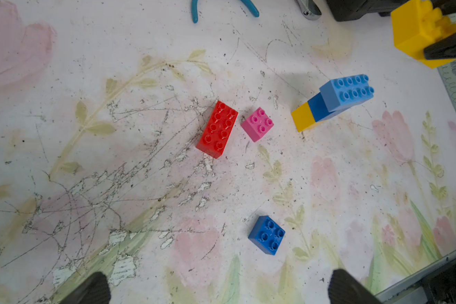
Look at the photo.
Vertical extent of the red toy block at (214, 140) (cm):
2
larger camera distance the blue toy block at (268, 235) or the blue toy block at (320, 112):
blue toy block at (320, 112)
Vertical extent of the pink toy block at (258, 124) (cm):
2
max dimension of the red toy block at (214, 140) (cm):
7
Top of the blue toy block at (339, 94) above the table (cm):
10
